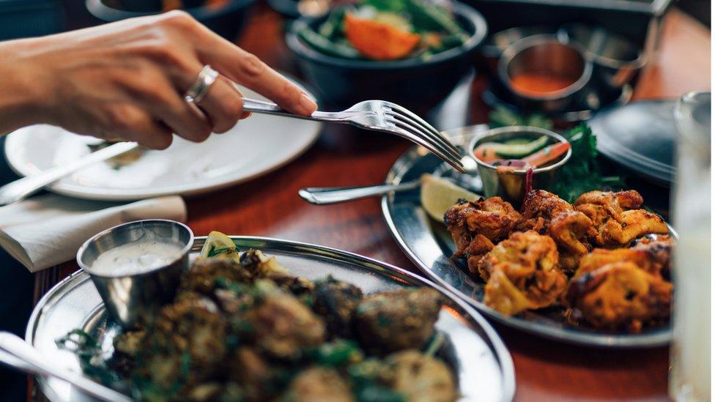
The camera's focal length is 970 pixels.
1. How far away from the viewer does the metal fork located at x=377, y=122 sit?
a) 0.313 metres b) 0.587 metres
b)
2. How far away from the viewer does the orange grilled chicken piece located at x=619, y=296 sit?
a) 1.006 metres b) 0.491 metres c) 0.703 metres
b)
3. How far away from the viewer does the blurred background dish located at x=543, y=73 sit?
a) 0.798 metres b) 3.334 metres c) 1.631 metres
a)
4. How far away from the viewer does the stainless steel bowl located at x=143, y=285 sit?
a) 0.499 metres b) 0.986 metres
a)
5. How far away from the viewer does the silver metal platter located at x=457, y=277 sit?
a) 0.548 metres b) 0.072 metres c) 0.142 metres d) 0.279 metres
a)
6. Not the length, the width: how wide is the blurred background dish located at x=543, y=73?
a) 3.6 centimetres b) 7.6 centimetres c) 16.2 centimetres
b)
